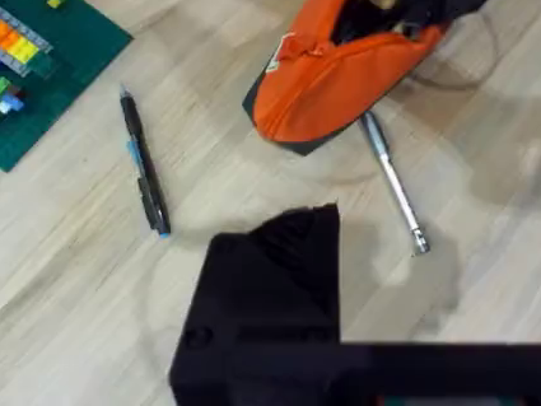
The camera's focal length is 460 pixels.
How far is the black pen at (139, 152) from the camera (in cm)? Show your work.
Physical span ≈ 14.3 cm
Edge pixels: (121, 85), (162, 235)
Span in pixels = √((162 - 121)² + (235 - 85)²) = 156 px
Depth = focal length · physical span / span in pixels = 460 · 14.3 / 156 = 42.2 cm
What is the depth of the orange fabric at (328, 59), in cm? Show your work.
Physical span ≈ 9.3 cm
Edge pixels: (291, 26), (373, 101)
Span in pixels = √((373 - 291)² + (101 - 26)²) = 111 px
Depth = focal length · physical span / span in pixels = 460 · 9.3 / 111 = 38.5 cm
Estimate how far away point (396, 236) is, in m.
0.427
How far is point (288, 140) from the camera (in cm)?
39.1
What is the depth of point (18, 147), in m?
0.398
